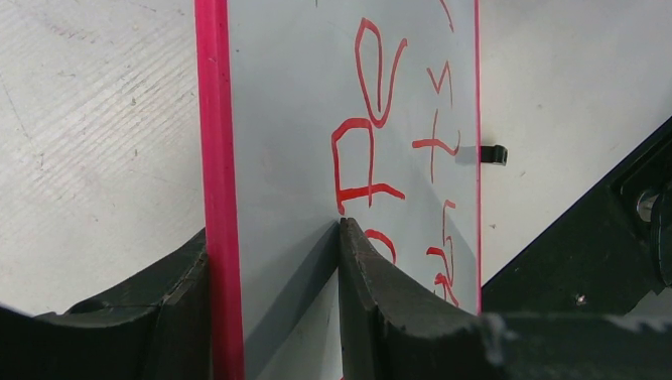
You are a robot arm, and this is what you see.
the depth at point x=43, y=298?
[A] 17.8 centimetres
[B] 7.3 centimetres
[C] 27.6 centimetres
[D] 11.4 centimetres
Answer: [C]
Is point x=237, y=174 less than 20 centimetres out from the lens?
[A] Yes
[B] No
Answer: [A]
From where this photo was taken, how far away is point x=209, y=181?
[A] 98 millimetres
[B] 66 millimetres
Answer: [A]
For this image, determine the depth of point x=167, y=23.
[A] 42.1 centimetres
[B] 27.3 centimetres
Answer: [B]
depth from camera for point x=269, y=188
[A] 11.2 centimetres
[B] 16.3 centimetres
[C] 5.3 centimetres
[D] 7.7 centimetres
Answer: [A]
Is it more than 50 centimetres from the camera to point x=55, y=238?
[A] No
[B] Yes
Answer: [A]
